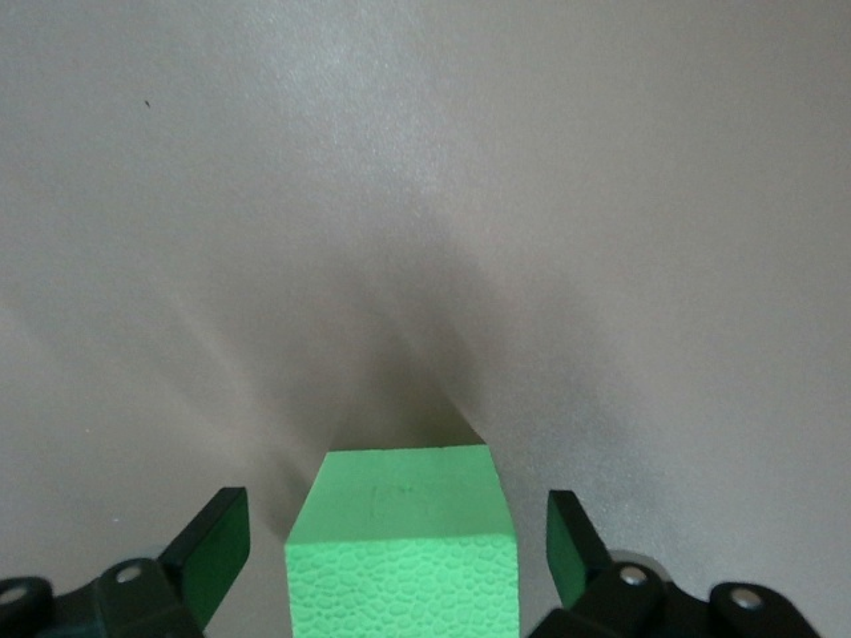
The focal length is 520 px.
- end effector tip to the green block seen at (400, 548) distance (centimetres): 3.4
